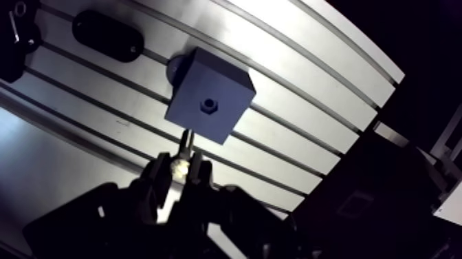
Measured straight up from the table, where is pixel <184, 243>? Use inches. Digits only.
10.6
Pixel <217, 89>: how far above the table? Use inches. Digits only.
2.7
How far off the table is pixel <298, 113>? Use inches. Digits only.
0.0
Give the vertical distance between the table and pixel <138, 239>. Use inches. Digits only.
10.5
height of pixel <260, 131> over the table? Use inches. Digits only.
0.0
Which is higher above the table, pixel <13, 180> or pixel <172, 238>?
pixel <172, 238>
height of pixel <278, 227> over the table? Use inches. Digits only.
10.1
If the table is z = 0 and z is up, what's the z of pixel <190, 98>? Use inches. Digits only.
2.8
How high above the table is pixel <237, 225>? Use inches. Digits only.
9.6
